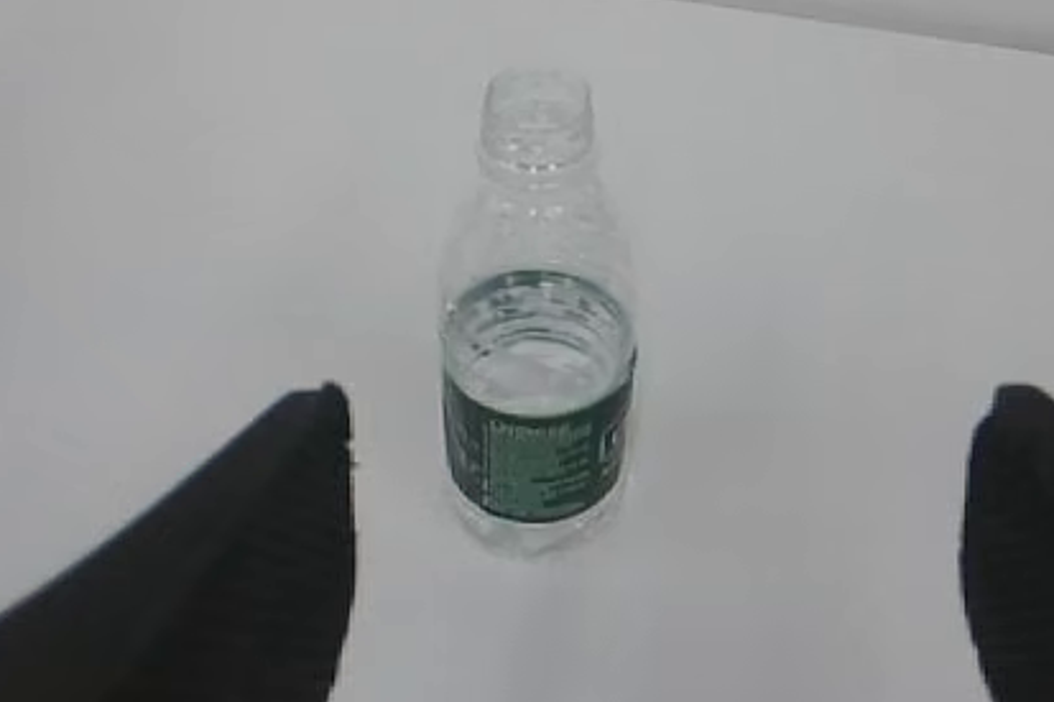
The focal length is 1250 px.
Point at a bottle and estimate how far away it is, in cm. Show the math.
Location: (539, 343)
Endpoints: (442, 312), (631, 312)
Size in pixels = 631 - 442 = 189 px
Physical size ≈ 5.6 cm
Distance from the camera = focal length · physical size / size in pixels = 1250 · 5.6 / 189 = 37.0 cm
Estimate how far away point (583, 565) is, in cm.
42.0
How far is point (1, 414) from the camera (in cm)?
44.3
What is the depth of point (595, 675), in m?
0.39
